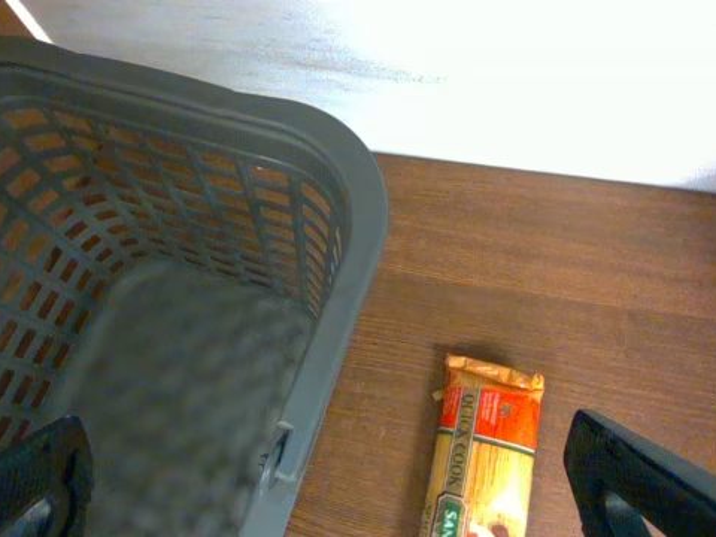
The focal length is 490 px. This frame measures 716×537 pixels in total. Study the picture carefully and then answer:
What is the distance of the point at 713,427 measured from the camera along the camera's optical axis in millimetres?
465

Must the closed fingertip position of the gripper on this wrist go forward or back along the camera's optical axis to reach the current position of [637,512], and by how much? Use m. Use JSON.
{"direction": "back", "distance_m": 0.019}

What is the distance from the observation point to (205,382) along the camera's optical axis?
44.4cm

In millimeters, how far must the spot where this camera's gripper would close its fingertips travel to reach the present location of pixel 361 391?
394

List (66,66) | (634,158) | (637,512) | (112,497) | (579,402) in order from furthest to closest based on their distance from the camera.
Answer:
(634,158), (579,402), (112,497), (66,66), (637,512)

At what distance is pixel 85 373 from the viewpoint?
0.445 meters

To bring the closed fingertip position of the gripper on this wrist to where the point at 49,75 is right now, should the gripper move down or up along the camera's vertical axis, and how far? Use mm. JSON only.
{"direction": "up", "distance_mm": 143}

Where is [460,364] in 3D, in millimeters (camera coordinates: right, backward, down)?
(97, -468, 92)

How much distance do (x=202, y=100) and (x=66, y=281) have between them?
0.274 metres

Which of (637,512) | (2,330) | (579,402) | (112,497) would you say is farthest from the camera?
(579,402)

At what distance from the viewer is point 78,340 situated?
449mm

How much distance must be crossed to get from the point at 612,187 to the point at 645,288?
0.403 ft

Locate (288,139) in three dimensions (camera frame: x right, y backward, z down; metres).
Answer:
(-0.037, -0.254, -0.068)

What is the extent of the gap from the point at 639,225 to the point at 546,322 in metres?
0.159

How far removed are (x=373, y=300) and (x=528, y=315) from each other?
0.160 metres

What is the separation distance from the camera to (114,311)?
0.468 m

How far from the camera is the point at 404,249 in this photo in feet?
1.764

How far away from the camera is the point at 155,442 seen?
424 millimetres

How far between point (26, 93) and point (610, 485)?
0.341m

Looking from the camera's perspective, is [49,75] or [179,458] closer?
[49,75]

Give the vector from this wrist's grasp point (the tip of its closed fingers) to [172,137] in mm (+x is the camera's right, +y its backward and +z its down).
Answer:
(-105, -188, -112)

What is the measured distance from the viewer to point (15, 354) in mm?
385

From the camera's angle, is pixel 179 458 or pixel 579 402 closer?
pixel 179 458

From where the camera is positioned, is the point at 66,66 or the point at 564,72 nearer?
the point at 66,66

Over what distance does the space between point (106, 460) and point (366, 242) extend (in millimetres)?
350

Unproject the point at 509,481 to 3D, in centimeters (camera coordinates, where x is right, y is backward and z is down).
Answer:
(12.7, -41.4, 18.0)

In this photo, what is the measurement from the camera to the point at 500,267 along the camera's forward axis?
0.528m
